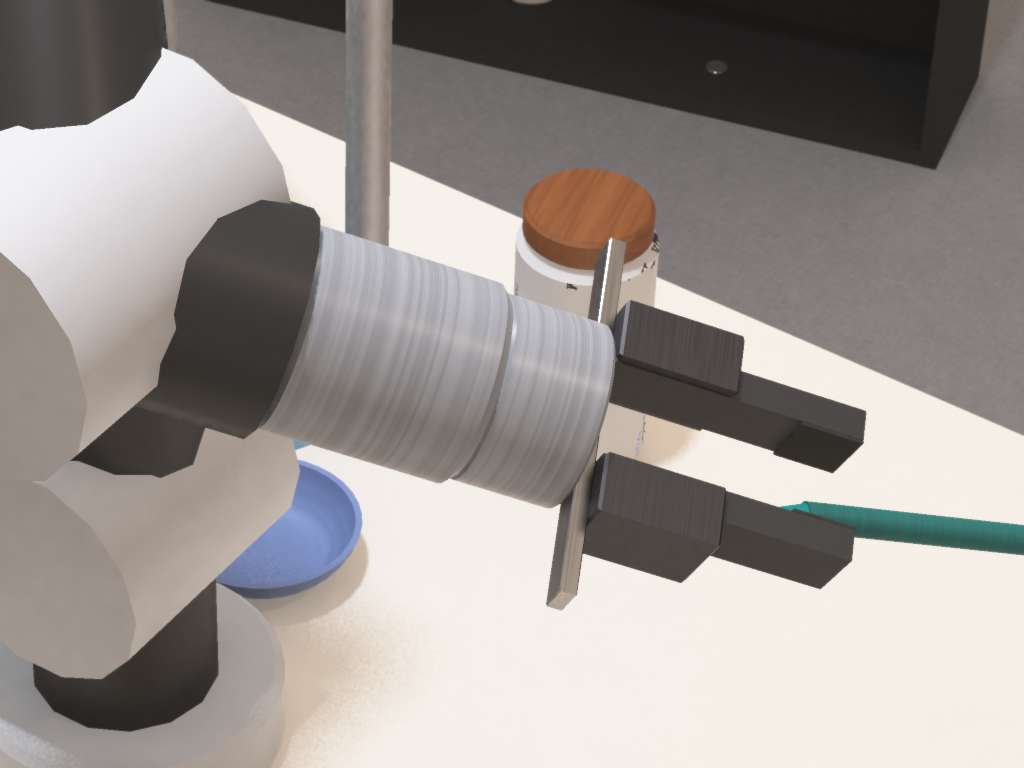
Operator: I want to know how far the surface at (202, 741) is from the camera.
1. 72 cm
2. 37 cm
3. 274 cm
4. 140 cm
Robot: 4.
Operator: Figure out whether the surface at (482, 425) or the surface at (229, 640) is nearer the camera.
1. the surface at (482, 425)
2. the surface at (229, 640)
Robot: 1.
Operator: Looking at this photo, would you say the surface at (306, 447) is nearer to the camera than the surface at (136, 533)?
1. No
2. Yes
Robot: 1.
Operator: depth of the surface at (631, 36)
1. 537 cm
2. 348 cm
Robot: 2.
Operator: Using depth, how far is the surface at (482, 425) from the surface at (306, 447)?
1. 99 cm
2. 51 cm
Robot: 2.
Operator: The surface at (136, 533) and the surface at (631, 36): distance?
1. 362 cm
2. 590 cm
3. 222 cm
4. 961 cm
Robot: 3.
